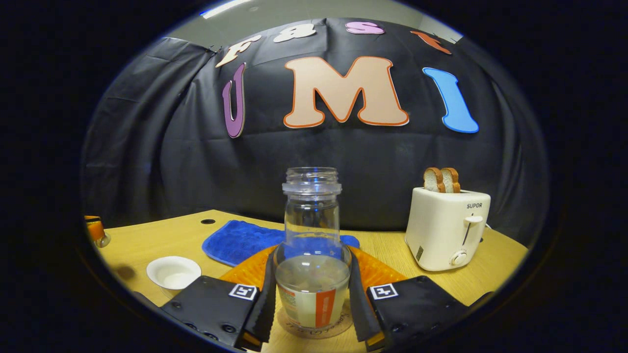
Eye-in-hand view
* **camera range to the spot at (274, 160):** 20 in
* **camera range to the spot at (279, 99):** 18 in
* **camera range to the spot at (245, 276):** 3 in
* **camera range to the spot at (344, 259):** 4 in
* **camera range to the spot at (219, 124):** 21 in
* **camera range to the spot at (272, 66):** 18 in
